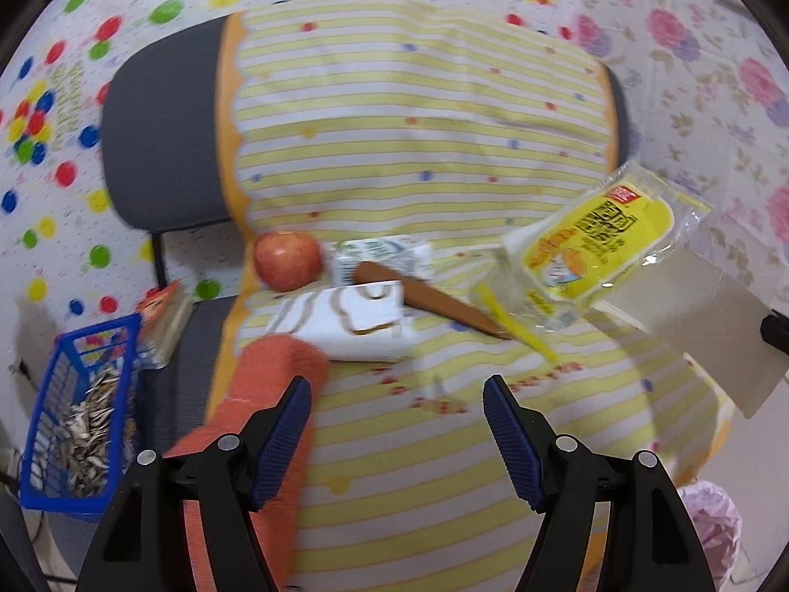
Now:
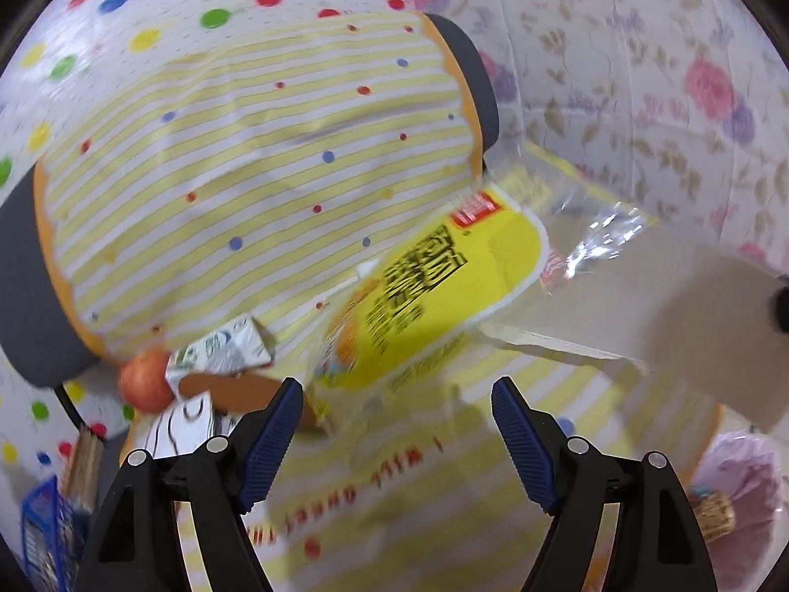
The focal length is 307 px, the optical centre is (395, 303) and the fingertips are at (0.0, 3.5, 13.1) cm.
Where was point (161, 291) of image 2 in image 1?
[347, 183]
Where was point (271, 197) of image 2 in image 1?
[467, 154]
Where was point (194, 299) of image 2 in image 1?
[369, 204]
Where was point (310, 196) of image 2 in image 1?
[492, 167]
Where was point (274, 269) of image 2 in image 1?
[442, 210]
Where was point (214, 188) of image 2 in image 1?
[431, 124]
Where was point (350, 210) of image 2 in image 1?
[511, 192]
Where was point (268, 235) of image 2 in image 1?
[451, 181]
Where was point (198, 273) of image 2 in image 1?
[387, 183]
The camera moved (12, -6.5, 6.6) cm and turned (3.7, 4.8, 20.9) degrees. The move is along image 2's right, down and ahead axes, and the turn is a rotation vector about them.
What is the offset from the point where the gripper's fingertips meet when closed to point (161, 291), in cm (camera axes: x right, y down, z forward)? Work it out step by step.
Match in image 1: (347, 183)
Lens distortion: too large to triangulate
Estimated depth ~ 24.5 cm
Right of the camera ~ -23.8 cm
Down from the camera ~ -1.3 cm
From the fingertips = (right, down, depth) - fingertips = (-23.8, -1.3, 24.5) - (0.0, 3.5, 13.1) = (-23.8, -4.8, 11.4) cm
Would closing now pinch that exact spot? no
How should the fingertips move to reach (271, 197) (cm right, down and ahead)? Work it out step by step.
Match in image 1: (467, 154)
Lens distortion: too large to triangulate
Estimated depth ~ 28.1 cm
Right of the camera ~ -12.6 cm
Down from the camera ~ -10.8 cm
From the fingertips = (right, down, depth) - fingertips = (-12.6, -10.8, 28.1) - (0.0, 3.5, 13.1) = (-12.6, -14.3, 15.0) cm
Would closing now pinch that exact spot? no
